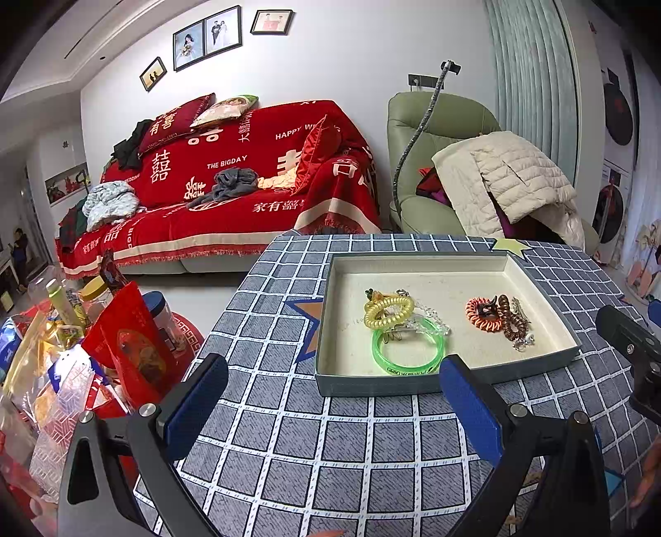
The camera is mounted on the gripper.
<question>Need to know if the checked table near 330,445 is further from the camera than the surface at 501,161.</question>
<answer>No.</answer>
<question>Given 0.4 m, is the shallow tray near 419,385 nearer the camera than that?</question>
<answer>Yes.</answer>
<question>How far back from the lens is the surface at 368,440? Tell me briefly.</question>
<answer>0.177 m.</answer>
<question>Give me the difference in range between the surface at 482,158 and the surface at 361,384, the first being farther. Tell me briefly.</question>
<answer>The surface at 482,158 is 0.457 m farther back.</answer>
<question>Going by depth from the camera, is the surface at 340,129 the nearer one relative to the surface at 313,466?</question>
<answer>No.</answer>
